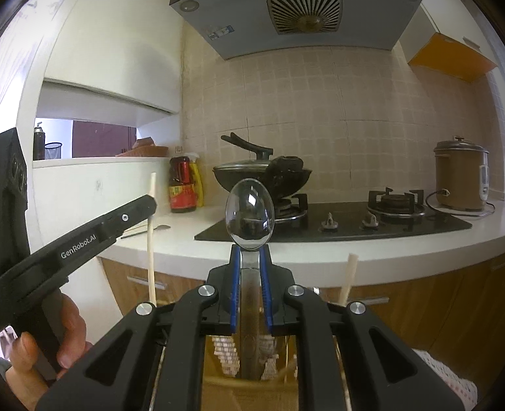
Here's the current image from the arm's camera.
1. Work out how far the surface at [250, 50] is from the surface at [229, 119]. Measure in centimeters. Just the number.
39
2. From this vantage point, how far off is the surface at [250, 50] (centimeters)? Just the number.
77
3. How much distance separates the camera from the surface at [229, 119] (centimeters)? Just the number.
90
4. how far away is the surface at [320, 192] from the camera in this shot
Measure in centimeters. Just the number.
85
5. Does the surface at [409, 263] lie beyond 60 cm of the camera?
No.
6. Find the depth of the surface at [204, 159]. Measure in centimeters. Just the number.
96
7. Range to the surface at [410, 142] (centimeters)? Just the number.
69
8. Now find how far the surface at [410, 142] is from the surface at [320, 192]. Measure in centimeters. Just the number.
52
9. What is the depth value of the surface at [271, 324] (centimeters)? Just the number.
7
